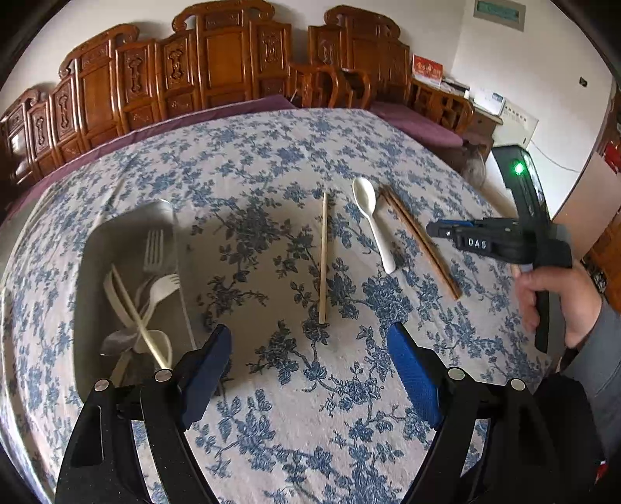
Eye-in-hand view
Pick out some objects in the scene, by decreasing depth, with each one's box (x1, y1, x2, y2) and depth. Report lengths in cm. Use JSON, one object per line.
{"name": "wooden cabinet", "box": [461, 107, 503, 161], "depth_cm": 109.8}
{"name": "metal spoon", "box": [352, 178, 396, 274], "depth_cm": 32.7}
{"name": "wooden chopstick", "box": [380, 185, 461, 300], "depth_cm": 28.6}
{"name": "metal fork", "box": [134, 229, 164, 307], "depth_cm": 23.0}
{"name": "white plastic fork", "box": [142, 274, 180, 325], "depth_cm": 19.5}
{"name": "wooden chopstick", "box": [111, 264, 168, 369], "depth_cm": 17.0}
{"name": "white plastic spoon", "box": [133, 330, 173, 370], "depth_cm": 15.9}

